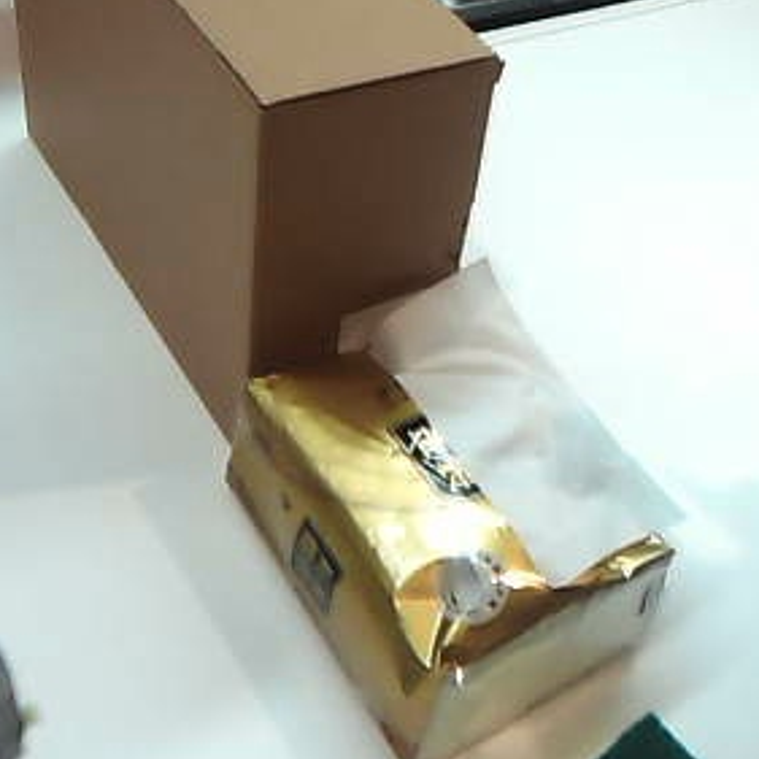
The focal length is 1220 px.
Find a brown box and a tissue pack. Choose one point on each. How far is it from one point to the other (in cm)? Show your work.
Brown box: at (255, 106), depth ≈ 37.7 cm
Tissue pack: at (441, 619), depth ≈ 37.7 cm
Difference in the image plane ≈ 16.8 cm
Depth difference = 37.7 − 37.7 = 0.0 cm
Straight-line distance = √(difference in the image plane² + depth difference²) = √(16.8² + 0.0²) = 16.8 cm
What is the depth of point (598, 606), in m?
0.405
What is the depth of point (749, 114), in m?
0.782
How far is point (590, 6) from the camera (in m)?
0.853
